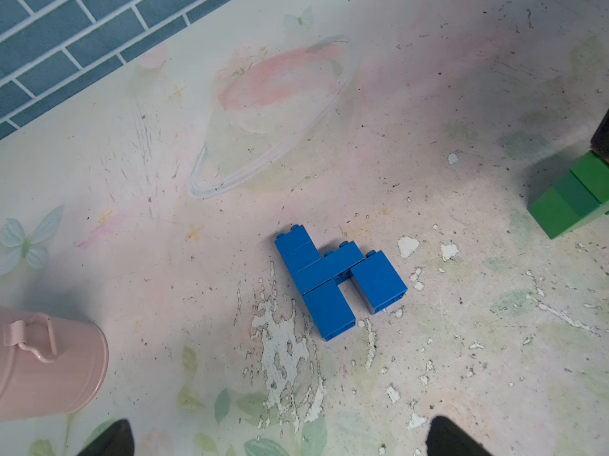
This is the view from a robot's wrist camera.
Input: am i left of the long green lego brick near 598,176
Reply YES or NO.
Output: YES.
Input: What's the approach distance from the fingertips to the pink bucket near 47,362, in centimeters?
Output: 12.6
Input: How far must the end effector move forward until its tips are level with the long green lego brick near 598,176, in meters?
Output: 0.133
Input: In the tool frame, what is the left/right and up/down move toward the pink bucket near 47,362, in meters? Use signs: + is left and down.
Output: (0.197, 0.105)
